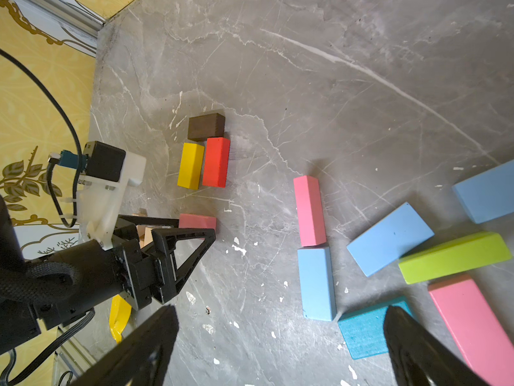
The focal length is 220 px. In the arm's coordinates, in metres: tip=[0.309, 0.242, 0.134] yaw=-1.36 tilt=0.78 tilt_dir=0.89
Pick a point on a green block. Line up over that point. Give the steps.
Green block: pixel (455, 257)
Where the gripper would land: (349, 267)
Gap right in the image ≈ 0.075 m
Gap up in the image ≈ 0.019 m
Image right, in the arm's axes = (cos(yaw), sin(yaw)) = (cos(-1.36), sin(-1.36)) = (0.209, -0.978)
Image up, in the arm's axes = (-sin(yaw), cos(yaw)) = (0.978, 0.209)
Move = gap right × image right + gap up × image up = 0.075 × (0.209, -0.978) + 0.019 × (0.978, 0.209) = (0.034, -0.069) m
Goal = tip + move = (0.309, 0.242) + (0.034, -0.069) = (0.343, 0.173) m
Length of the move = √(0.034² + (-0.069)²) = 0.077 m
Lined up before the move (within 0.02 m)? 0.077 ≥ 0.02, so no
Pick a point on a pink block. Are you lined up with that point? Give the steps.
Pink block: pixel (309, 210)
Where the gripper would land: (349, 267)
Gap right in the image ≈ -0.025 m
Gap up in the image ≈ 0.048 m
Image right, in the arm's axes = (cos(yaw), sin(yaw)) = (cos(-1.36), sin(-1.36)) = (0.209, -0.978)
Image up, in the arm's axes = (-sin(yaw), cos(yaw)) = (0.978, 0.209)
Move = gap right × image right + gap up × image up = -0.025 × (0.209, -0.978) + 0.048 × (0.978, 0.209) = (0.042, 0.034) m
Goal = tip + move = (0.309, 0.242) + (0.042, 0.034) = (0.351, 0.276) m
Length of the move = √(0.042² + 0.034²) = 0.054 m
Lined up (within 0.02 m)? 0.054 ≥ 0.02, so no
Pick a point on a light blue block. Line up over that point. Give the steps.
Light blue block: pixel (317, 283)
Where the gripper would land: (349, 267)
Gap right in the image ≈ -0.025 m
Gap up in the image ≈ -0.014 m
Image right, in the arm's axes = (cos(yaw), sin(yaw)) = (cos(-1.36), sin(-1.36)) = (0.209, -0.978)
Image up, in the arm's axes = (-sin(yaw), cos(yaw)) = (0.978, 0.209)
Move = gap right × image right + gap up × image up = -0.025 × (0.209, -0.978) + (-0.014) × (0.978, 0.209) = (-0.019, 0.022) m
Goal = tip + move = (0.309, 0.242) + (-0.019, 0.022) = (0.290, 0.264) m
Length of the move = √((-0.019)² + 0.022²) = 0.029 m
Lined up before the move (within 0.02 m)? 0.029 ≥ 0.02, so no
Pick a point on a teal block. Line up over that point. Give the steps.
Teal block: pixel (365, 330)
Where the gripper would land: (349, 267)
Gap right in the image ≈ 0.015 m
Gap up in the image ≈ -0.043 m
Image right, in the arm's axes = (cos(yaw), sin(yaw)) = (cos(-1.36), sin(-1.36)) = (0.209, -0.978)
Image up, in the arm's axes = (-sin(yaw), cos(yaw)) = (0.978, 0.209)
Move = gap right × image right + gap up × image up = 0.015 × (0.209, -0.978) + (-0.043) × (0.978, 0.209) = (-0.039, -0.024) m
Goal = tip + move = (0.309, 0.242) + (-0.039, -0.024) = (0.270, 0.218) m
Length of the move = √((-0.039)² + (-0.024)²) = 0.046 m
Lined up before the move (within 0.02 m)? 0.046 ≥ 0.02, so no
